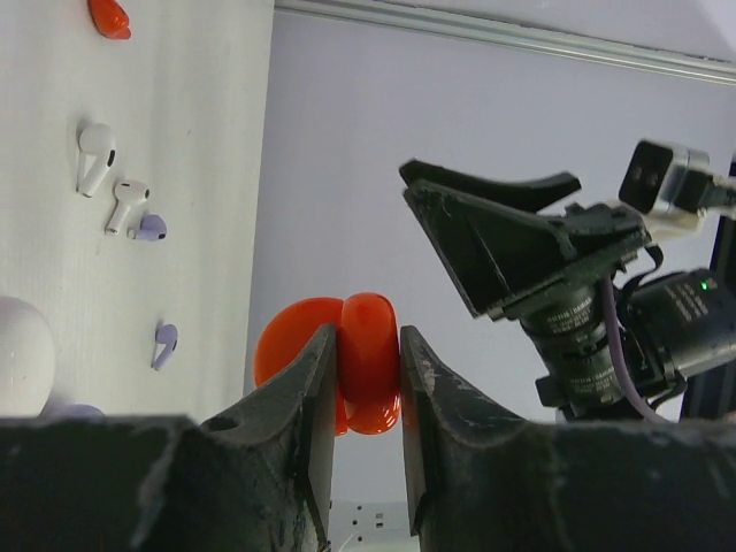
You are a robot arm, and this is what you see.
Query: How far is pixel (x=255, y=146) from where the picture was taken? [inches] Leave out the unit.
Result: 26.3
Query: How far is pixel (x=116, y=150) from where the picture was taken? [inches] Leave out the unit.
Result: 9.0
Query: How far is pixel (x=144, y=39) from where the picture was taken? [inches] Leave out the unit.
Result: 9.8
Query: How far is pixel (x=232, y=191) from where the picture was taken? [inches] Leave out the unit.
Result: 20.9
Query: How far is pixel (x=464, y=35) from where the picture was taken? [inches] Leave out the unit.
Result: 31.0
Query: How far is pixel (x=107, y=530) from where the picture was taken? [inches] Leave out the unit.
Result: 1.2
